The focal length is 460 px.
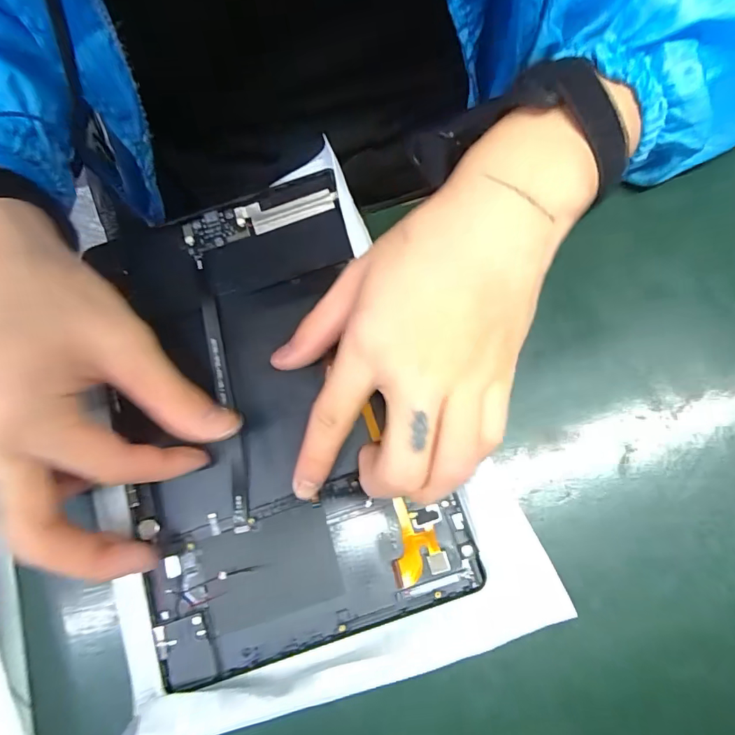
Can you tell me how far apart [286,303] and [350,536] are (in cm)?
12.8

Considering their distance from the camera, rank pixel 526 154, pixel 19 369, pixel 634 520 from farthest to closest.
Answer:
1. pixel 634 520
2. pixel 526 154
3. pixel 19 369

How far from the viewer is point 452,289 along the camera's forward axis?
18.6 centimetres

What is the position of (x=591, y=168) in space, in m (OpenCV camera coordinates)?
(0.098, -0.087, 0.200)

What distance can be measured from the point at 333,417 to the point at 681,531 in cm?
17.0

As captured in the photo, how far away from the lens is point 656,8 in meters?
0.19

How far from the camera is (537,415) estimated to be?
0.23 metres

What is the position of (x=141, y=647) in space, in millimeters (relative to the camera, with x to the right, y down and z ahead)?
(-107, 133, 218)

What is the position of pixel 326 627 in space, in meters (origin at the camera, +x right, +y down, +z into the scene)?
(-0.019, 0.121, 0.213)

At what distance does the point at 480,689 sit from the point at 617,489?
0.11 m

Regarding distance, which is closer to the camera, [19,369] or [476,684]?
[19,369]

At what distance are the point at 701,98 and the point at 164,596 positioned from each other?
0.34 metres

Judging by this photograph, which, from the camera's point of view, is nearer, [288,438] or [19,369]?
[19,369]

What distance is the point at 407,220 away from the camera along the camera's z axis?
0.679 feet

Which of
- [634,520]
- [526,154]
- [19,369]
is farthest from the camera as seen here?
[634,520]

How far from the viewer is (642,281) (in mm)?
242

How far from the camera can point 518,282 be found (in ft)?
0.64

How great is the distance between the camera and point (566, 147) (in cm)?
19.6

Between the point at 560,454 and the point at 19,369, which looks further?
the point at 560,454

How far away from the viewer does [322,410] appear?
0.691 ft

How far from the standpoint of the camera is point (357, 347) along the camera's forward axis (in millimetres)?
199

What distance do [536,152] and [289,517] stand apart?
0.663ft

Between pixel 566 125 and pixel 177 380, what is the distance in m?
0.20
